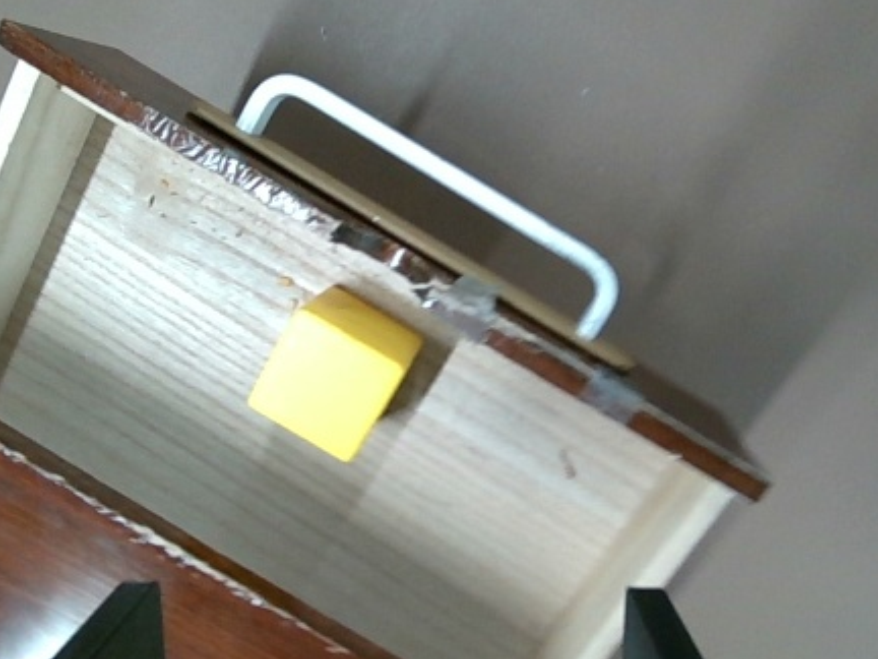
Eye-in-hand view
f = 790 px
Q1. Suppose the robot wants the white metal bar handle dead centre in its view. Should it rotate the camera right or left?
A1. Left

Q2. Which direction, left or right, in the camera's frame, would you tell someone to slide the gripper so it sits level with the white metal bar handle side to side?
A2. Left

